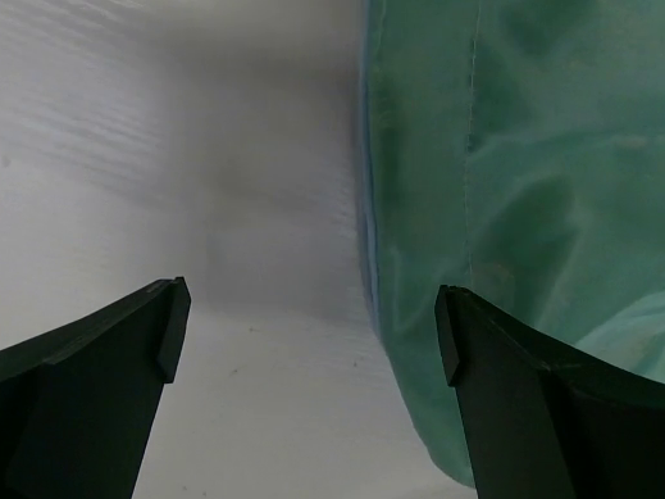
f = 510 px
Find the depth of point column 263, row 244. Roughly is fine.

approx. 17 centimeters

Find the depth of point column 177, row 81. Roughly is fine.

approx. 14 centimeters

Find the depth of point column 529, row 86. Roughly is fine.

approx. 14 centimeters

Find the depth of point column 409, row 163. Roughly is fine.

approx. 15 centimeters

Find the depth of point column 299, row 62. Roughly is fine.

approx. 13 centimeters

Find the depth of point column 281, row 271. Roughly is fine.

approx. 18 centimeters

